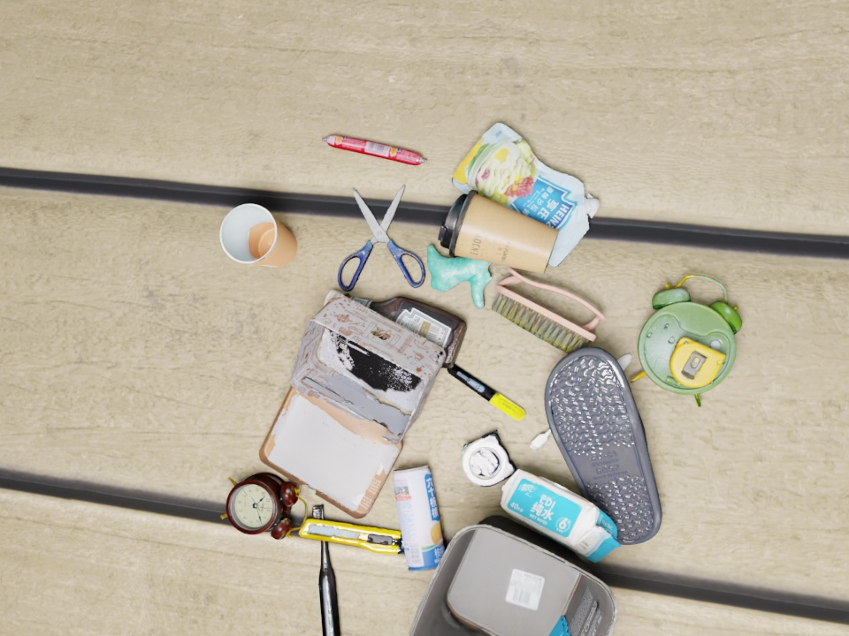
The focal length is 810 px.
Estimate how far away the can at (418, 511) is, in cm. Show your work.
Edge pixels: (410, 468), (426, 570)
Actual size across the line of sight ≈ 13.8 cm
Apparent size = √((426 − 410)² + (570 − 468)²) = 103 px
Depth = focal length × actual size ÷ apparent size = 810 × 13.8 ÷ 103 = 108.5 cm
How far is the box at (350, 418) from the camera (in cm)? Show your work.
Edge pixels: (398, 298), (297, 482)
Actual size across the line of sight ≈ 28.3 cm
Apparent size = √((398 − 297)² + (482 − 298)²) = 210 px
Depth = focal length × actual size ÷ apparent size = 810 × 28.3 ÷ 210 = 109.2 cm
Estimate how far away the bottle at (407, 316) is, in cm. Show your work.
Edge pixels: (354, 297), (449, 366)
Actual size across the line of sight ≈ 16.1 cm
Apparent size = √((449 − 354)² + (366 − 297)²) = 117 px
Depth = focal length × actual size ÷ apparent size = 810 × 16.1 ÷ 117 = 111.5 cm
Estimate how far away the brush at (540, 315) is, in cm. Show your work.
Edge pixels: (497, 283), (596, 338)
Actual size across the line of sight ≈ 14.8 cm
Apparent size = √((596 − 497)² + (338 − 283)²) = 113 px
Depth = focal length × actual size ÷ apparent size = 810 × 14.8 ÷ 113 = 106.1 cm
